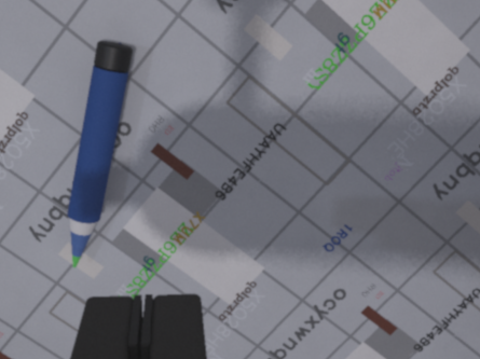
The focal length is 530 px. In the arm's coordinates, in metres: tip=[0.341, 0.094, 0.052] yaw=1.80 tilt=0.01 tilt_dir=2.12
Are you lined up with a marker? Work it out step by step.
Marker: at (97, 141)
Where the gripper would land: (153, 178)
Gap right in the picture ~ -0.025 m
Gap up in the picture ~ 0.024 m
Picture right, in the arm's axes = (cos(yaw), sin(yaw)) = (cos(1.80), sin(1.80)) = (-0.227, 0.974)
Picture up, in the arm's axes = (-sin(yaw), cos(yaw)) = (-0.974, -0.227)
Move = gap right * picture right + gap up * picture up = -0.025 * (-0.227, 0.974) + 0.024 * (-0.974, -0.227) = (-0.018, -0.030) m
Target = tip + move = (0.341, 0.094) + (-0.018, -0.030) = (0.323, 0.064) m
Distance to move = sqrt((-0.018)**2 + (-0.030)**2) = 0.035 m
Lined up (within 0.02 m)? 0.035 >= 0.02, so no
